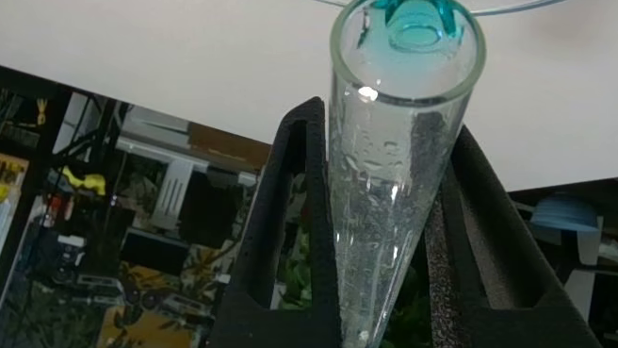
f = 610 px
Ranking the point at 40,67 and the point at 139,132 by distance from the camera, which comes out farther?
The point at 139,132.
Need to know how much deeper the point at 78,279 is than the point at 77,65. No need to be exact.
2.2 m.
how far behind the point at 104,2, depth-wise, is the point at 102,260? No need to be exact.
2.4 m.
